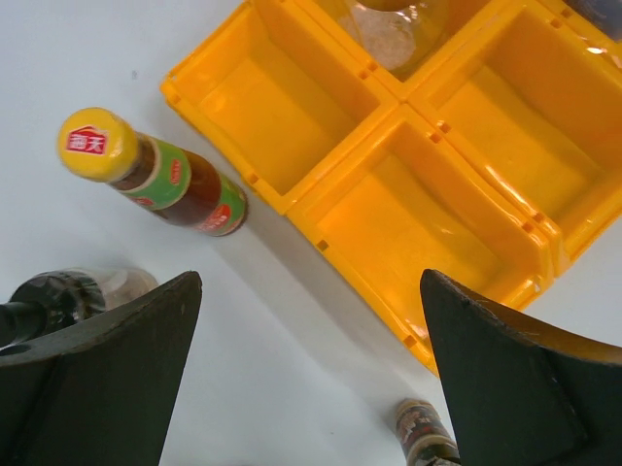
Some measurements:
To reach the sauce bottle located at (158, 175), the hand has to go left.
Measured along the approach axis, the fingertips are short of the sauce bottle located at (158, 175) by 73mm.
